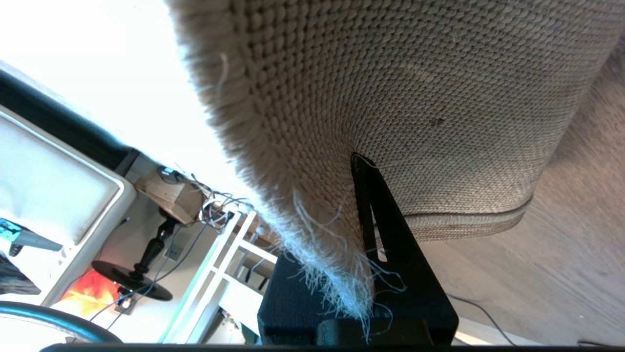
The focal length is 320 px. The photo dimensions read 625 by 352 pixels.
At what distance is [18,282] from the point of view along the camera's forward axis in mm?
1427

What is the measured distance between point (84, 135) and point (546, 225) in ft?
5.275

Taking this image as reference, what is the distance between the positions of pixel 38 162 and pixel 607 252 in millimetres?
1522

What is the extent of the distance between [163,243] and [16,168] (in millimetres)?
808

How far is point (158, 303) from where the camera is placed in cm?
179.8

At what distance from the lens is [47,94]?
1235mm

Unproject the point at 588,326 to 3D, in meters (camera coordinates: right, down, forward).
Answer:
(0.600, 0.311, 0.696)

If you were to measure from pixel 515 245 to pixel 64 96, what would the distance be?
1.348 meters

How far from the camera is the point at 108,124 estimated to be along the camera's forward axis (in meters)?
1.125

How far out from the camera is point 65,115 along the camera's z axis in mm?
1331

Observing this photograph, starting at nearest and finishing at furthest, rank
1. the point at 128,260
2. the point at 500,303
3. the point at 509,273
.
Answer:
the point at 509,273 < the point at 500,303 < the point at 128,260

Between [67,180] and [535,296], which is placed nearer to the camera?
[535,296]

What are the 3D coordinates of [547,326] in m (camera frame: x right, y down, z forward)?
(0.618, 0.377, 0.838)

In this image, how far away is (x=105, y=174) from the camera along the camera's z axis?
1.203 meters

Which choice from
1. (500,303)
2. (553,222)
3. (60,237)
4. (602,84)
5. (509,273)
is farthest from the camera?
(60,237)

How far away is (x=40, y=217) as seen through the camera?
1085mm

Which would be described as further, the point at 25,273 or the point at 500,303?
the point at 25,273

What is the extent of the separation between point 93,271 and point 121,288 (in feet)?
0.514

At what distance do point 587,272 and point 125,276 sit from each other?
1818mm

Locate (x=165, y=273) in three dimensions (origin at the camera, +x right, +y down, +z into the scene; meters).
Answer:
(-0.844, 0.517, 1.837)

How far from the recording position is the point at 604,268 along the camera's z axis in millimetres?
449

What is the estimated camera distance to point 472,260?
65.1 cm

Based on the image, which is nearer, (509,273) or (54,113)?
(509,273)
